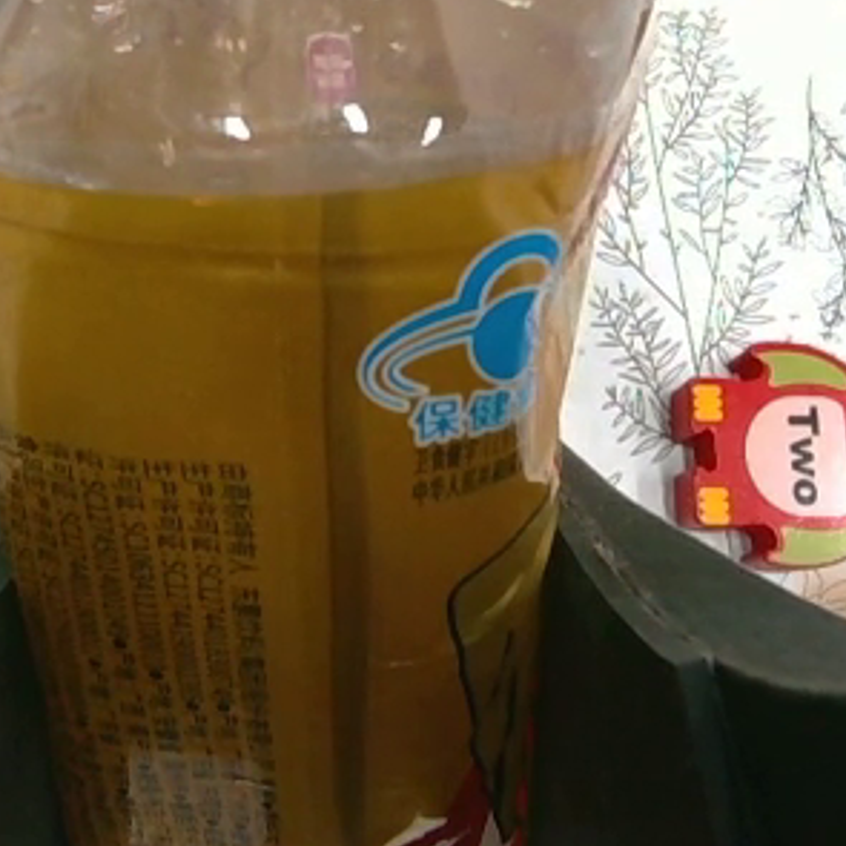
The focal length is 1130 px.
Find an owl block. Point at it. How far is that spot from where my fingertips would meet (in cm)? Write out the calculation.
Where the fingertips would meet: at (311, 433), depth ~ 14.9 cm
Owl block: at (827, 460), depth ~ 26.9 cm
Ahead = object depth - fingertip depth = 26.9 - 14.9 = 12.0 cm
Right of the fingertips ~ 12.3 cm
Down from the fingertips ~ 2.2 cm
Total distance = sqrt(ahead**2 + right**2 + down**2) = sqrt(12.0**2 + 12.3**2 + 2.2**2) = 17.3 cm
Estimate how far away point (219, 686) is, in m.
0.088
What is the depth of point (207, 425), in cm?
7.4
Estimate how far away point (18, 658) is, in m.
0.087
